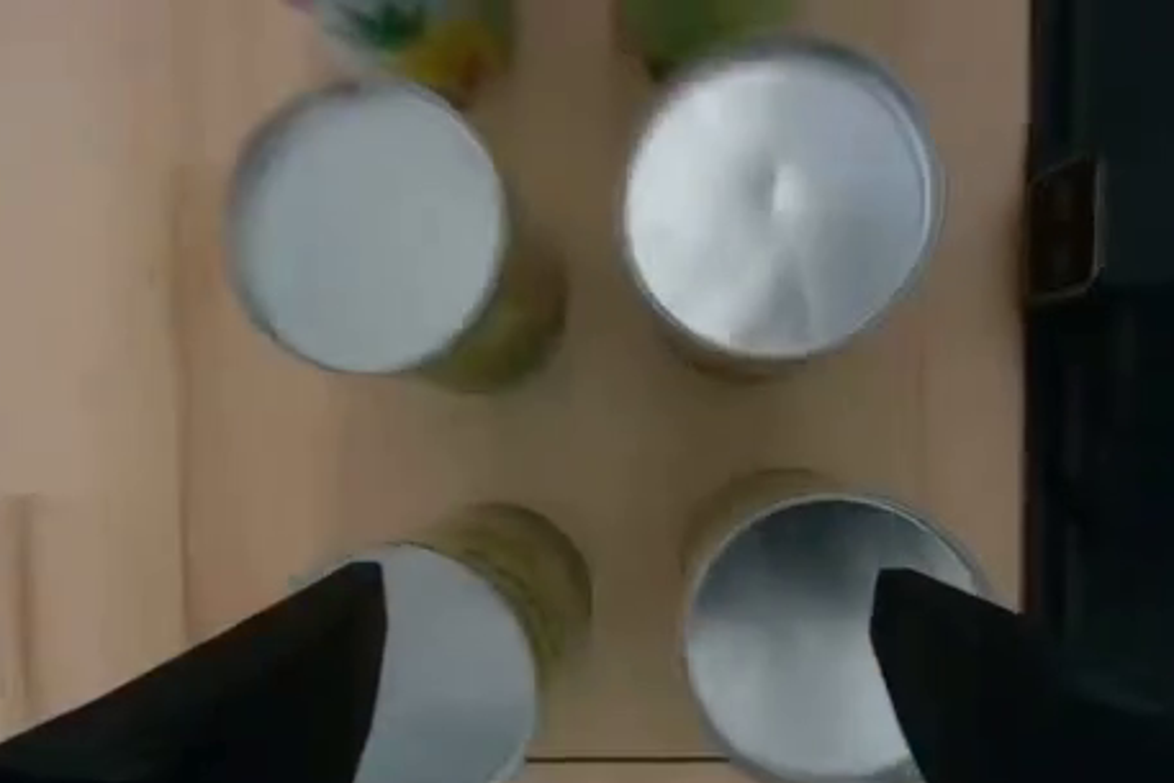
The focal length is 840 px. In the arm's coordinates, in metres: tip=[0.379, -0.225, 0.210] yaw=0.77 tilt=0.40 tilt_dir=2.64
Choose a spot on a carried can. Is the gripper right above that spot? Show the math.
Carried can: pixel (789, 540)
Going straight down, the gripper lands at: (668, 544)
Offset right in the image ≈ 0.027 m
Offset up in the image ≈ 0.007 m
Image right, in the arm's axes = (cos(yaw), sin(yaw)) = (cos(0.77), sin(0.77)) = (0.718, 0.696)
Image up, in the arm's axes = (-sin(yaw), cos(yaw)) = (-0.696, 0.718)
Move = offset right × image right + offset up × image up = 0.027 × (0.718, 0.696) + 0.007 × (-0.696, 0.718) = (0.015, 0.024) m
Goal = tip + move = (0.379, -0.225) + (0.015, 0.024) = (0.394, -0.201) m
Distance to move = √(0.015² + 0.024²) = 0.028 m
Lined up (within 0.02 m)? 0.028 ≥ 0.02, so no
